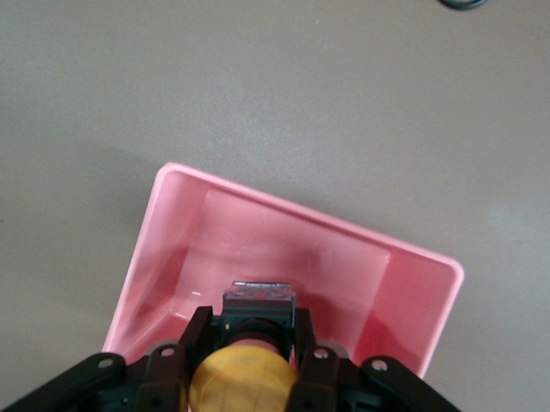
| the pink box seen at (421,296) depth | 17.1 centimeters. |
